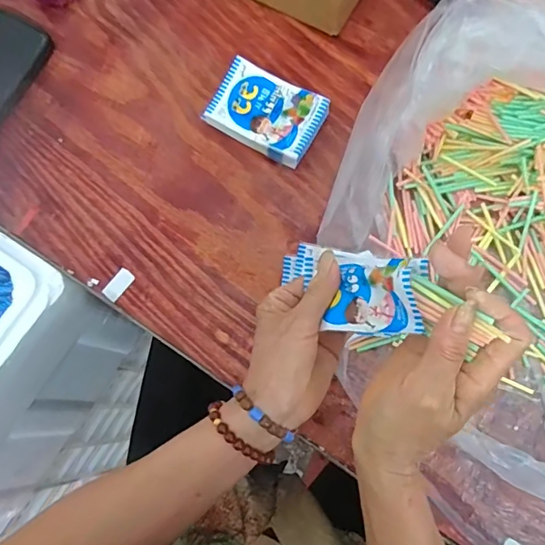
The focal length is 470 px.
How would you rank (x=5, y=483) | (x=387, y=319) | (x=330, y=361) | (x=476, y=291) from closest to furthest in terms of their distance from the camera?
(x=476, y=291) → (x=387, y=319) → (x=330, y=361) → (x=5, y=483)

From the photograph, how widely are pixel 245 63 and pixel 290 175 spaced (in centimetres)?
11.9

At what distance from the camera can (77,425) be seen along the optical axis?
64.9 cm

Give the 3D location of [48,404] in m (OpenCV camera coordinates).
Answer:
(-0.259, 0.157, 0.570)

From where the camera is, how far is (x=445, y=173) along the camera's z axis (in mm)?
462

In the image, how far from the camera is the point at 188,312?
1.548 ft

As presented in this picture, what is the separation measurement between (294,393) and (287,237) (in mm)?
192

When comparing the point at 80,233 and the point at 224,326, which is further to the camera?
the point at 80,233

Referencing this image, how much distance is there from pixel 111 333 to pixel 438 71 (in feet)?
1.519

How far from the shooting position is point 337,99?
512 mm

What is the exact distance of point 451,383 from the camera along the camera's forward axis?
0.850ft

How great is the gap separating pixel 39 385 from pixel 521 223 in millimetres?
528

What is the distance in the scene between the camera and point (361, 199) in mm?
454

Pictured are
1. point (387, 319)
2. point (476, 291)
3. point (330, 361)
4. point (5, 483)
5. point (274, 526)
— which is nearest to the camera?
point (476, 291)

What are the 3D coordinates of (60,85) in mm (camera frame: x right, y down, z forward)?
(-223, -197, 555)

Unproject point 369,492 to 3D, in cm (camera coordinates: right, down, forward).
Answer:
(6.4, 14.5, 29.5)

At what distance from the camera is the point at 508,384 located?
0.413 meters

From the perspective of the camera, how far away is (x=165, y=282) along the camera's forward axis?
1.579ft

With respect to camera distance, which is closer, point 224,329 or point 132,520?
point 132,520

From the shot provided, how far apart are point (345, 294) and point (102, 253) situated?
0.274m

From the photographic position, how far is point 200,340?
46.3cm

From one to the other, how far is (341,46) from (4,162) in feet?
1.231

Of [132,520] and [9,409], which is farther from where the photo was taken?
[9,409]
